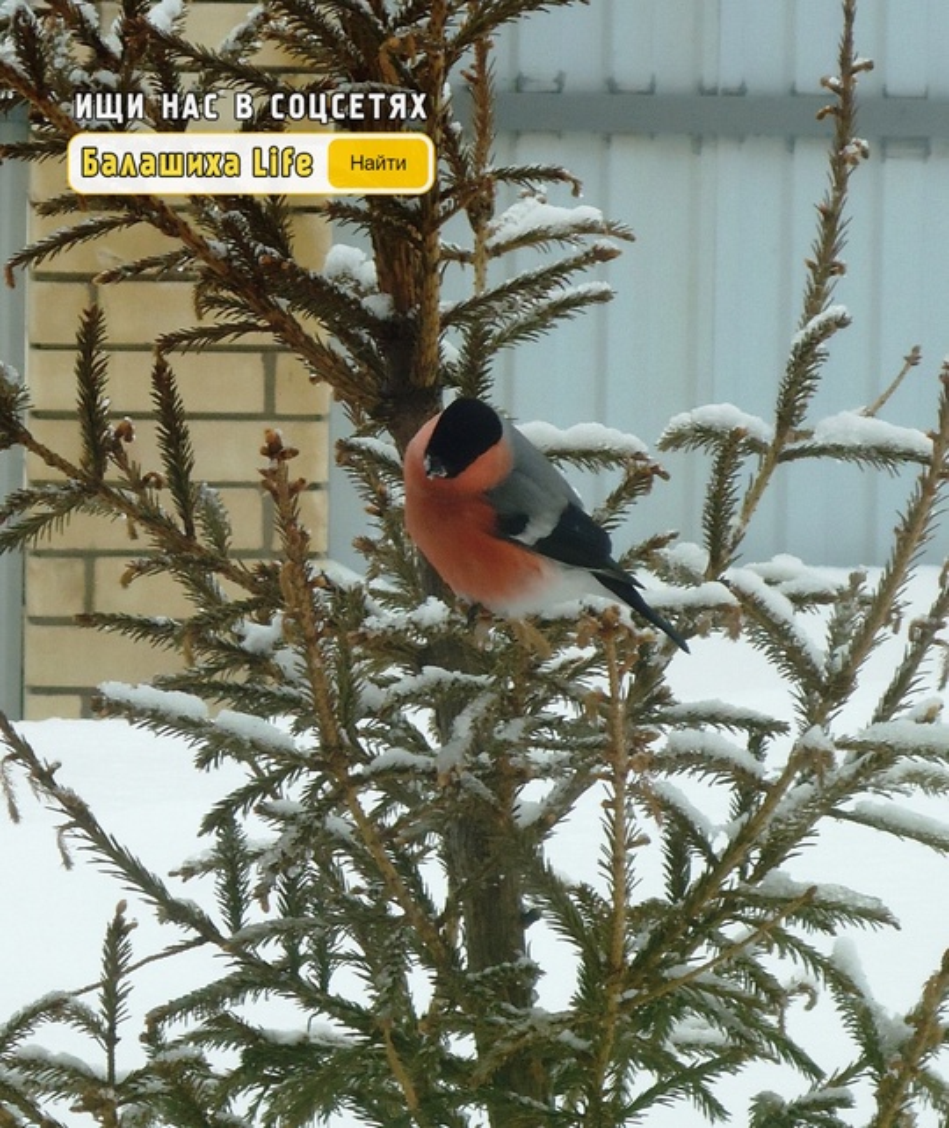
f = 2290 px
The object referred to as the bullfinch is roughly 5.6 inches long.
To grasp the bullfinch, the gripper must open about 2.6 inches.
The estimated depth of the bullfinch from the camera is 38.4 inches.
